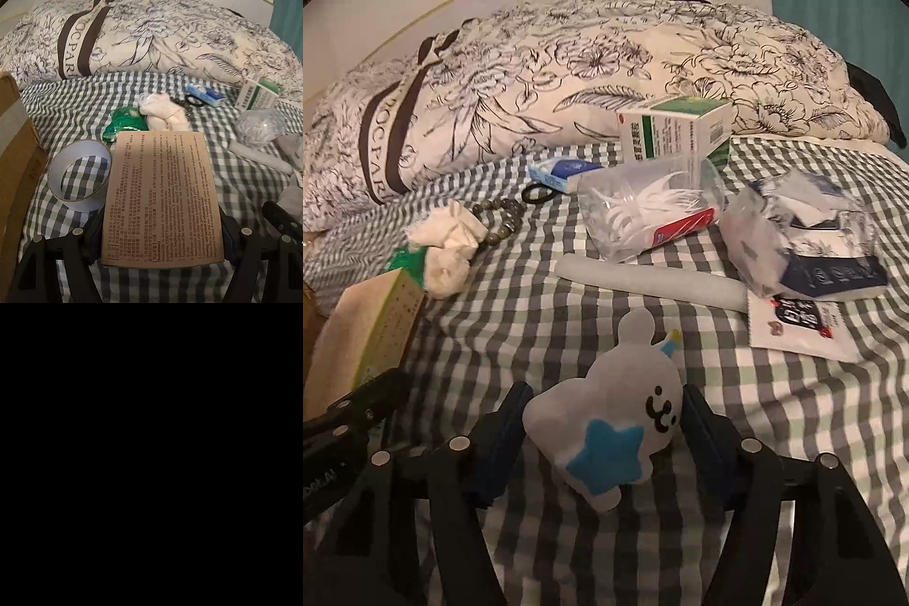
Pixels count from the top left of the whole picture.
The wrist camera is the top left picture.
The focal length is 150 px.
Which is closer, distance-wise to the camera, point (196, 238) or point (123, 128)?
point (196, 238)

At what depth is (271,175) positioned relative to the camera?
0.552 ft

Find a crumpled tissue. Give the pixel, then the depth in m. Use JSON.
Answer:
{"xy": [165, 115], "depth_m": 0.198}

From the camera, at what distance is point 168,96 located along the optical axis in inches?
8.45

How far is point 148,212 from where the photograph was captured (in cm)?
8.4

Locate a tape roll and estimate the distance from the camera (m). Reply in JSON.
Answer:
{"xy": [79, 176], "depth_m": 0.170}

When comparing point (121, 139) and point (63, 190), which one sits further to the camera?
point (63, 190)

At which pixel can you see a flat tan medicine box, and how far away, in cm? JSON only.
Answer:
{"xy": [162, 198], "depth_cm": 8.9}

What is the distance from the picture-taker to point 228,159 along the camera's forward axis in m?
0.189

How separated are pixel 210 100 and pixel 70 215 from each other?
11.41 inches

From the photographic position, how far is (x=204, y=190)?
9.1 cm

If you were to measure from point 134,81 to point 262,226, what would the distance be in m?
0.352

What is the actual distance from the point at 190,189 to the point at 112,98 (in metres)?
0.249

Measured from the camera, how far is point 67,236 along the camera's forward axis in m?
0.065

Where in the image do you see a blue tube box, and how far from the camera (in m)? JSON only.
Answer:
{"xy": [205, 94], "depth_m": 0.264}

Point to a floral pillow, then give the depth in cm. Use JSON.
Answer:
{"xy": [143, 39], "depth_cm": 29.2}

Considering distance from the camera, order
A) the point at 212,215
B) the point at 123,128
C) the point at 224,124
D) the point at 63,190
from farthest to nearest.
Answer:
1. the point at 224,124
2. the point at 123,128
3. the point at 63,190
4. the point at 212,215

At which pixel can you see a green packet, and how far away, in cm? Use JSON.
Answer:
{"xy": [125, 122], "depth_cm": 20.0}

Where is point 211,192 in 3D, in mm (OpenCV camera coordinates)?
(39, 27, 90)

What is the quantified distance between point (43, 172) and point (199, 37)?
43.6 cm

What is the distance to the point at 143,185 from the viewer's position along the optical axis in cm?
9.5

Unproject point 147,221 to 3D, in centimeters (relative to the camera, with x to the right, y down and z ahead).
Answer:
(-0.3, 4.0, 8.0)

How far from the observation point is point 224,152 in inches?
7.68
